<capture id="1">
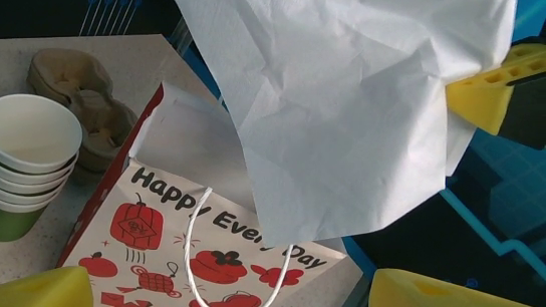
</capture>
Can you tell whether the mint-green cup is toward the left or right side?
left
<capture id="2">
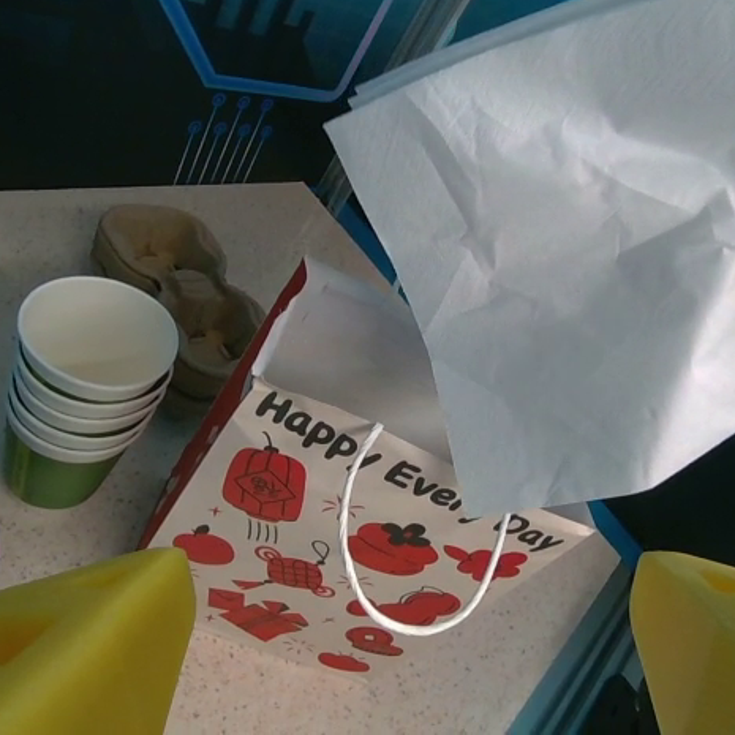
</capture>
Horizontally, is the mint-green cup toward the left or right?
left
